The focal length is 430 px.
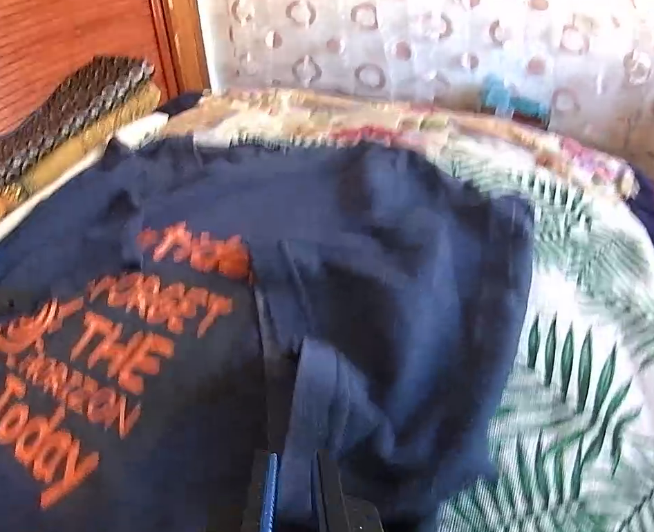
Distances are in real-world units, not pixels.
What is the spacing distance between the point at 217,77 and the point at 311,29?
60.2 cm

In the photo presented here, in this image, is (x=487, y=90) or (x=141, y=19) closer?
(x=141, y=19)

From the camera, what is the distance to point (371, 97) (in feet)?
6.550

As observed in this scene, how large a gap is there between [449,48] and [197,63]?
1.253 metres

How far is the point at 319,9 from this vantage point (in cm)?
180.5

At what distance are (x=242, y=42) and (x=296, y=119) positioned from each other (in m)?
1.168

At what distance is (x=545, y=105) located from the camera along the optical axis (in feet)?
5.439

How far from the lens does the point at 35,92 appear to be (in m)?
0.777

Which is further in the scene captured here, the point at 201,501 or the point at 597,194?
the point at 597,194

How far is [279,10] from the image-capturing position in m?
1.856

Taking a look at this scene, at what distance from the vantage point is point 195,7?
191.2cm

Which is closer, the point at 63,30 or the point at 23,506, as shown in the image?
the point at 23,506

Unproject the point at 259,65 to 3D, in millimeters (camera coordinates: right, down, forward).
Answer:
(-323, -1072, 2073)

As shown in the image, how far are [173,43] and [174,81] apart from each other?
13.6 centimetres

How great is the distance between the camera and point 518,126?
118.9 cm

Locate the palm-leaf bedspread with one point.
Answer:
(594, 404)

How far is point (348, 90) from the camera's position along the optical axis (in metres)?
2.018

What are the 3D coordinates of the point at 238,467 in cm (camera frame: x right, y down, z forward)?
(-3.0, 6.8, 13.3)
